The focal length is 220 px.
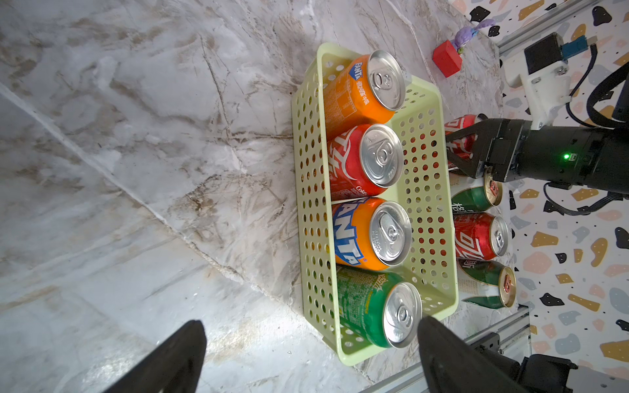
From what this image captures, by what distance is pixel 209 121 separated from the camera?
0.24m

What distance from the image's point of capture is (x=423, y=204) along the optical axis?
341 millimetres

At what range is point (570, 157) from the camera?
23.1cm

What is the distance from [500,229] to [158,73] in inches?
18.12

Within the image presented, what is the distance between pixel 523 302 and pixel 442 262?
0.58m

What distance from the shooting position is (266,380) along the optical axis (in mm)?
249

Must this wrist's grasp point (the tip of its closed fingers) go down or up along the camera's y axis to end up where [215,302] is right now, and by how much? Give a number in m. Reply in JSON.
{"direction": "down", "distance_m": 0.044}

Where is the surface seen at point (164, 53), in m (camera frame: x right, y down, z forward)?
(-0.145, -0.141, 0.220)

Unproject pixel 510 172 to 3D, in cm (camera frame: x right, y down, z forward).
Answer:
(24.2, -3.7, 26.8)

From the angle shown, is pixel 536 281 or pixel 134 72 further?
pixel 536 281

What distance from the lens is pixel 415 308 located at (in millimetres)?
211

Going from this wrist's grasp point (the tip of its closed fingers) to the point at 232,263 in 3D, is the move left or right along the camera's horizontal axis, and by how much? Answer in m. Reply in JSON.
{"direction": "left", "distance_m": 0.085}

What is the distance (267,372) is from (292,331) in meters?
0.05

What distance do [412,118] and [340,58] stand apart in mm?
180

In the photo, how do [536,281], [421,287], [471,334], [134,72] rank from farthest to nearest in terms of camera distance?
[536,281] → [471,334] → [421,287] → [134,72]

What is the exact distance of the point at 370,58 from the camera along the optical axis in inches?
8.07

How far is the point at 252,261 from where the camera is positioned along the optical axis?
0.25m

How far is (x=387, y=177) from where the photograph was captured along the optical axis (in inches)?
7.98

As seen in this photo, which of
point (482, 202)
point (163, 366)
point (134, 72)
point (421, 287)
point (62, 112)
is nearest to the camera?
point (163, 366)

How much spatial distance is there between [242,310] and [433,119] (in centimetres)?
35.0

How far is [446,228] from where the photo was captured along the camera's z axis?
314mm

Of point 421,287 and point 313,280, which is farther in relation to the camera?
point 421,287

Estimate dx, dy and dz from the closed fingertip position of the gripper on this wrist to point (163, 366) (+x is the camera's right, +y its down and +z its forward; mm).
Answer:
(-46, -3, -26)

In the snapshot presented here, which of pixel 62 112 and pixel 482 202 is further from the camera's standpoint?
pixel 482 202

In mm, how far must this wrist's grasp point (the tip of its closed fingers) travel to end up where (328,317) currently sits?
136

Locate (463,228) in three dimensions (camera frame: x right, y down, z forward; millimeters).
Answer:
(226, 33, 326)

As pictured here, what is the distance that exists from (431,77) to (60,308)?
0.62 metres
